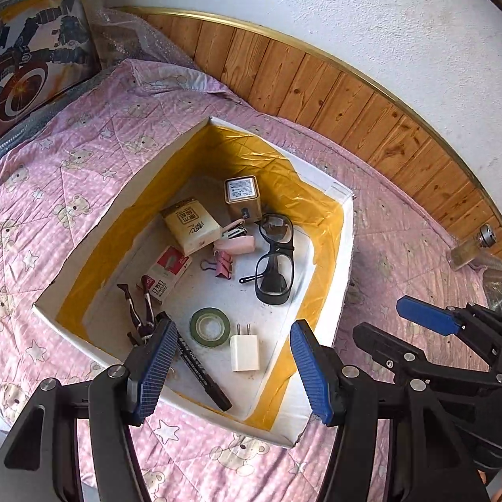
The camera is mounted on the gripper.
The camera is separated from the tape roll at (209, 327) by 28.4 cm.
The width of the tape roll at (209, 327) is 4.8 cm.
